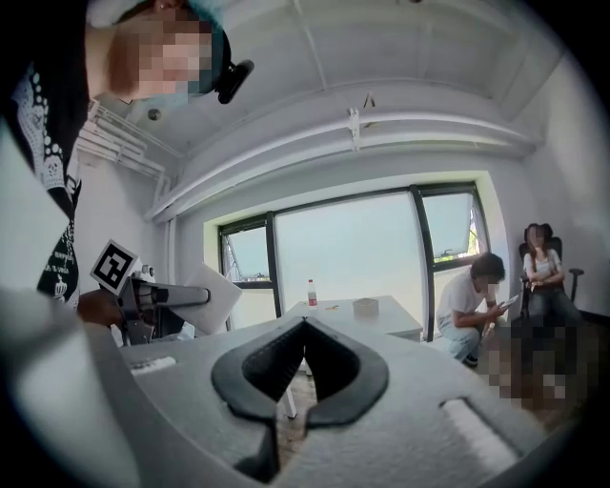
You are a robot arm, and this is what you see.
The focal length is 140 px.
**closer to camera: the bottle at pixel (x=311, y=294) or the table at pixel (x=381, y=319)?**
The table is the nearer one.

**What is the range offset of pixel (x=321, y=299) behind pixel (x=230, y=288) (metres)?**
Looks like 1.34 meters.

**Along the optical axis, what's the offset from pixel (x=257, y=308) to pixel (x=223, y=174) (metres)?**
Estimated -0.52 meters.

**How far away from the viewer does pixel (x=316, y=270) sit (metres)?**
About 1.61 meters.

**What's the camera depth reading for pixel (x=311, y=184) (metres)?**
About 1.34 meters from the camera.

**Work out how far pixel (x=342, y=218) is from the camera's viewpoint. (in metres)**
1.59 meters, roughly.

